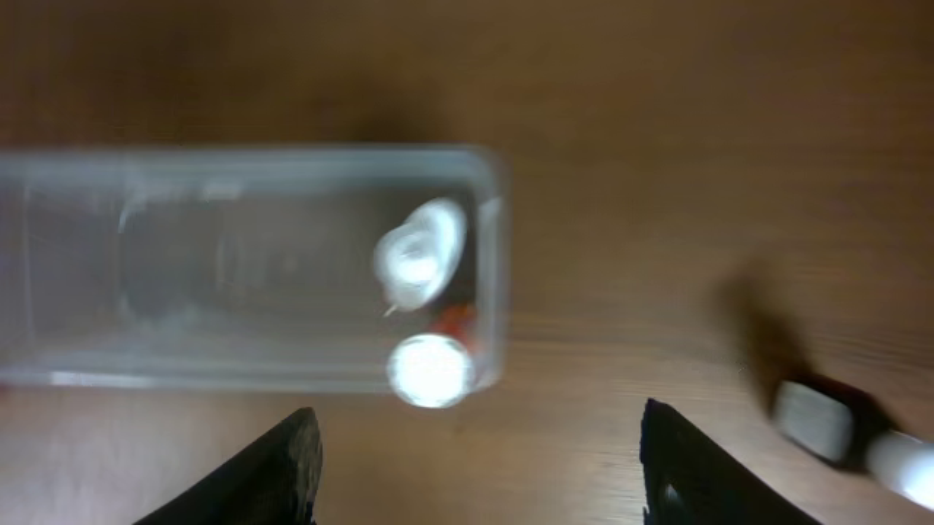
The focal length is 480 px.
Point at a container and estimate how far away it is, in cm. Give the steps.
Location: (190, 282)
Edges: (253, 150), (253, 388)
Apparent size = 388 - 150 = 238 px
Actual size ≈ 17.6 cm
Distance = focal length × actual size / apparent size = 480 × 17.6 / 238 = 35.5 cm
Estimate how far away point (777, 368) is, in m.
0.321
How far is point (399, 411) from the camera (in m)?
0.347
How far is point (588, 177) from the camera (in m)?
0.320
